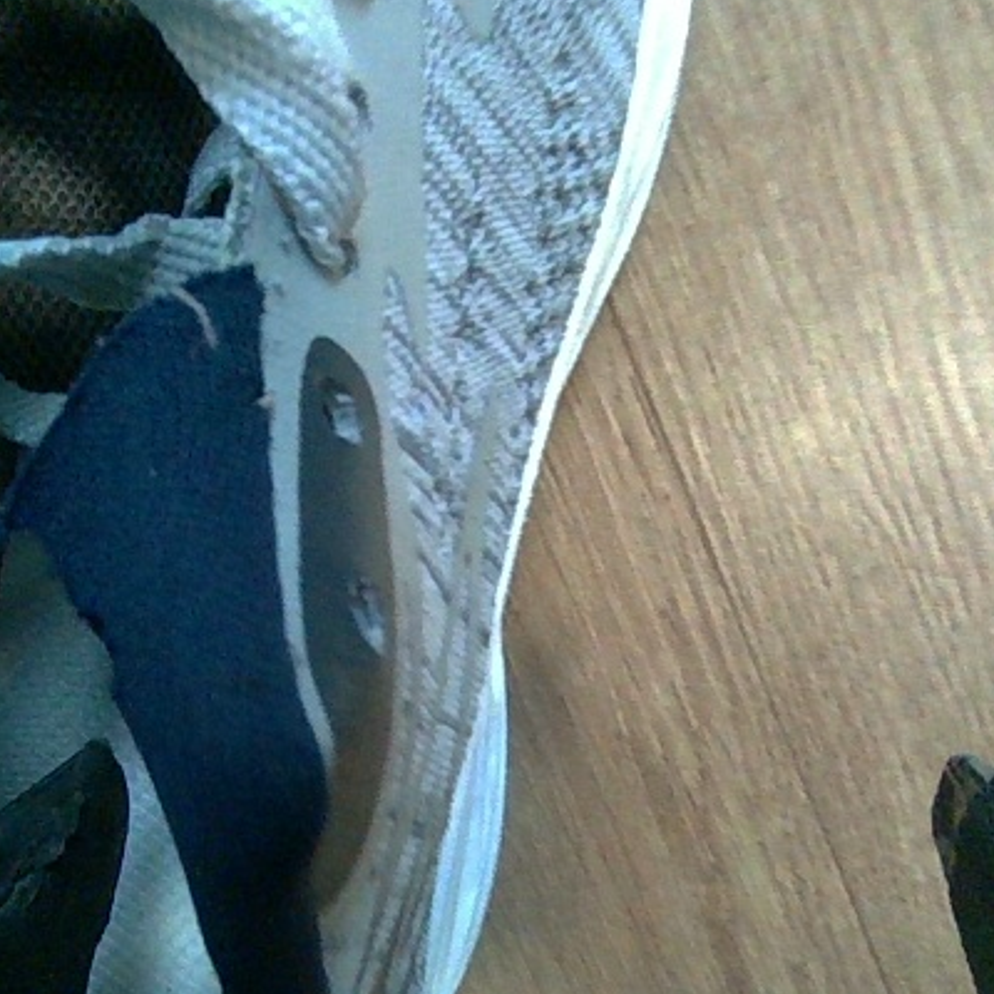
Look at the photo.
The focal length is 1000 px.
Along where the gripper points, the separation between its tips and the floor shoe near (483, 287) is 0.040 meters.
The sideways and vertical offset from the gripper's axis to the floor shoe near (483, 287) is 0.003 meters to the left and 0.040 meters up.
